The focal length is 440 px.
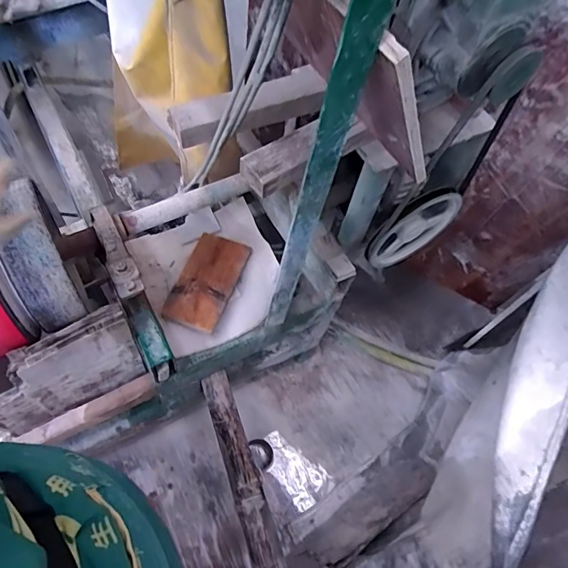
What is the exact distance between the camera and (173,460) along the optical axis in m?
1.13

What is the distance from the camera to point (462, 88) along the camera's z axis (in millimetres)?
685

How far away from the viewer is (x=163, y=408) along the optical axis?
100.3 centimetres

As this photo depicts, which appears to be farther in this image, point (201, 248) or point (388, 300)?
point (388, 300)

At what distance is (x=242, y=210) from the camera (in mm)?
1038

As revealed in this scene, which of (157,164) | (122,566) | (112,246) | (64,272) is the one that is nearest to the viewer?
(122,566)

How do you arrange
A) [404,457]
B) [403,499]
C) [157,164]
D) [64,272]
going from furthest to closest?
[157,164]
[404,457]
[403,499]
[64,272]

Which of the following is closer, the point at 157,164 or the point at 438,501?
the point at 438,501

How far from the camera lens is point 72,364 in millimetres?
730

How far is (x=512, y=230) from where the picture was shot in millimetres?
1221

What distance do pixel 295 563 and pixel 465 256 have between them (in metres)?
0.95

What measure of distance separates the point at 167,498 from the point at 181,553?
5.28 inches

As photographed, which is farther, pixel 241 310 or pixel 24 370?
pixel 241 310

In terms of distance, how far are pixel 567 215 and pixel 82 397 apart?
1.17 metres

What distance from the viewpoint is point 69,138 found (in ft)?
3.19

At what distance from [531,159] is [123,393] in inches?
39.81

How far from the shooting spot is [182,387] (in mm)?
933

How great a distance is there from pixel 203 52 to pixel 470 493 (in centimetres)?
86.5

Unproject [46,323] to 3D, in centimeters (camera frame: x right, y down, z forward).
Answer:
(-38.2, 6.4, 65.3)

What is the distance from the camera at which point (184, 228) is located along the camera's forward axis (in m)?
1.00

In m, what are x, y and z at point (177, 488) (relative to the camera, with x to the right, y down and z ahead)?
(-0.282, 0.539, 1.086)

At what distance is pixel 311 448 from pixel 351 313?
431mm

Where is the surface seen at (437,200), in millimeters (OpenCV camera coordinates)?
(265, -145, 842)
